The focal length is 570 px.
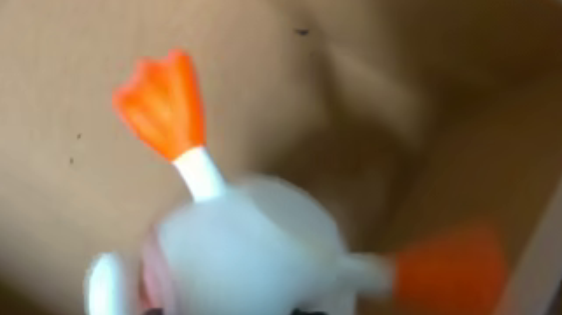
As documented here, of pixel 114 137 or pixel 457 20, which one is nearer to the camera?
pixel 457 20

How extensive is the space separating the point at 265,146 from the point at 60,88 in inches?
3.01

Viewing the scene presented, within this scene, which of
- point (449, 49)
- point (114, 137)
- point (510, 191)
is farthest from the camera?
point (114, 137)

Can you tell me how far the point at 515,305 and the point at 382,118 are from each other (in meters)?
0.110

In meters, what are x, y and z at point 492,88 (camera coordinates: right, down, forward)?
(0.064, -0.021, 0.180)

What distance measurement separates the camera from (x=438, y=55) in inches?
7.08

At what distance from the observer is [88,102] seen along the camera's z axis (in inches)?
7.75

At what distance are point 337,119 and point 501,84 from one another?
58 millimetres

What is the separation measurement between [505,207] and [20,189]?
0.151 meters

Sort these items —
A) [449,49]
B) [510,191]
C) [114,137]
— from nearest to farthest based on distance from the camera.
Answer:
1. [510,191]
2. [449,49]
3. [114,137]

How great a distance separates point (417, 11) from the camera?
0.164m

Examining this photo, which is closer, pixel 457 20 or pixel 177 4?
pixel 457 20

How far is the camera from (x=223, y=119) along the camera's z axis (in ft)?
0.672

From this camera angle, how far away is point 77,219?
0.192 meters

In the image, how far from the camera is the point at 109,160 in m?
0.196

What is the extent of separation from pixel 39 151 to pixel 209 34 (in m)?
0.074

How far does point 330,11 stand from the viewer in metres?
0.193

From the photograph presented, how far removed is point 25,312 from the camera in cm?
18.6

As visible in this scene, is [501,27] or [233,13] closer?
[501,27]

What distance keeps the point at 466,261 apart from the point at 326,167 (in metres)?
0.079

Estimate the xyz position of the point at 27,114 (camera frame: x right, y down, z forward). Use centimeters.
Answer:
(-9.0, -1.5, 19.3)

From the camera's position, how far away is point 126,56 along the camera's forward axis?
0.201 m

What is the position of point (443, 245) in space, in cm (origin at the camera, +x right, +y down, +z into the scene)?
(4.3, 2.3, 15.7)
